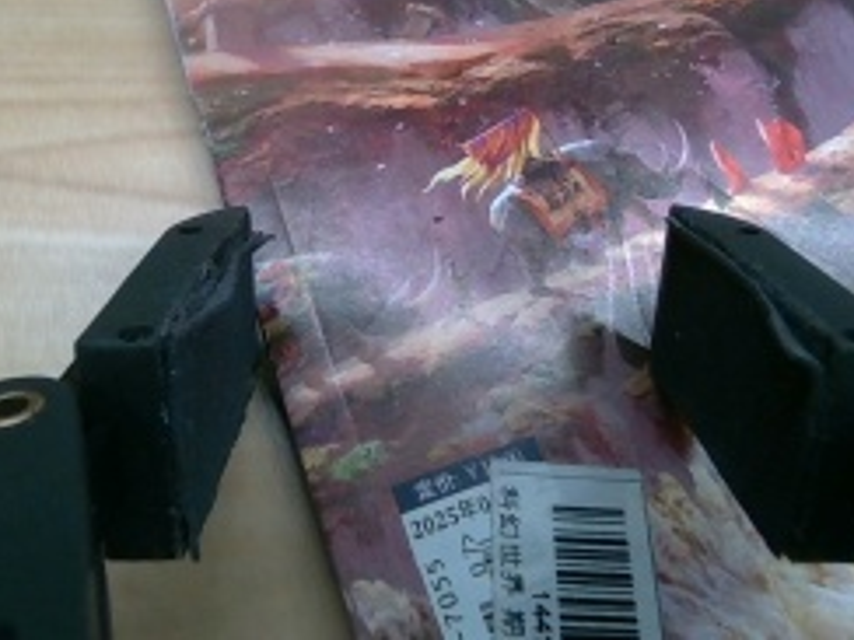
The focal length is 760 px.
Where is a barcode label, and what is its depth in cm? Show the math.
Location: (572, 550)
Endpoints: (495, 550), (649, 550)
Size in pixels = 649 - 495 = 154 px
Actual size ≈ 1.8 cm
Distance from the camera = focal length × actual size / size in pixels = 760 × 1.8 / 154 = 8.9 cm
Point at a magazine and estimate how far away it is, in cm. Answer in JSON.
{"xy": [558, 15], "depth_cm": 14.0}
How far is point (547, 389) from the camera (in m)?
0.10
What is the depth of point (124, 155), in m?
0.13
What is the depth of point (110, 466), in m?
0.07
